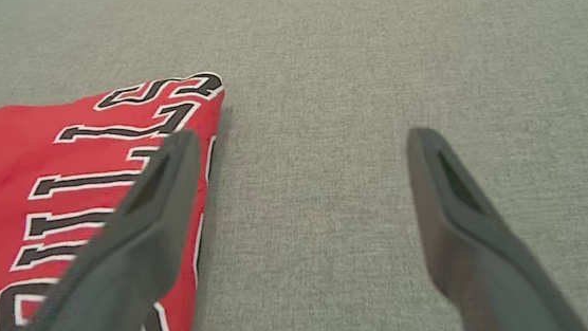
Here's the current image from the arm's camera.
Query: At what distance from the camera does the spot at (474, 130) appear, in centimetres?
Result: Estimated at 25.8 centimetres.
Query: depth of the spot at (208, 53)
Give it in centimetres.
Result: Approximately 34.5 centimetres.
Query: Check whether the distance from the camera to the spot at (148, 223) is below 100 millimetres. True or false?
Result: True
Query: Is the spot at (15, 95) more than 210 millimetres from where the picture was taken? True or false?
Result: True
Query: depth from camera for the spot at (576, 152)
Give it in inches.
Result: Close to 9.4 inches.
